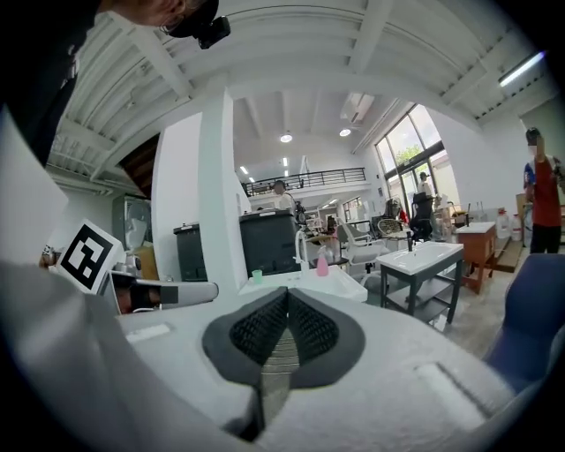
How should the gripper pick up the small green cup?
Gently, keeping it upright
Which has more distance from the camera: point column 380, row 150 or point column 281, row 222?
Point column 380, row 150
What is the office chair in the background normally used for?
Sitting on
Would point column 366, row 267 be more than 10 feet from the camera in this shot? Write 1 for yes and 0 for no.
0
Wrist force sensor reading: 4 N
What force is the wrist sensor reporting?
The wrist sensor is reporting a force of 4 N.
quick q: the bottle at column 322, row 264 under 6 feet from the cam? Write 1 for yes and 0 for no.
1
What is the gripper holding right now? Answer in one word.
Nothing
